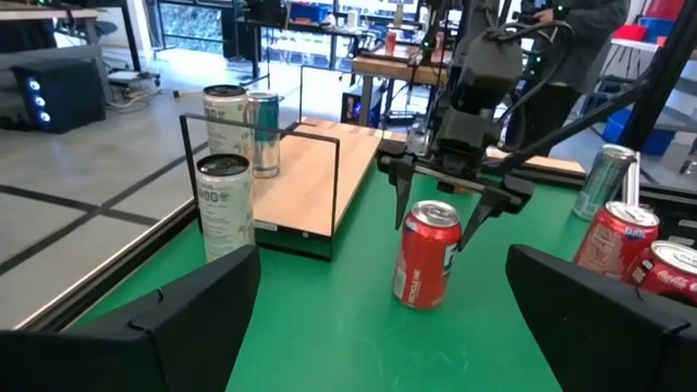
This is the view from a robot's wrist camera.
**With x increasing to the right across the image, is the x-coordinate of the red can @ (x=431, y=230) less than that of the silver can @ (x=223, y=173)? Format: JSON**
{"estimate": "no"}

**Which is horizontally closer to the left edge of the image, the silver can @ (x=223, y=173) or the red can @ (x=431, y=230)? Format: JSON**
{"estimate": "the silver can"}

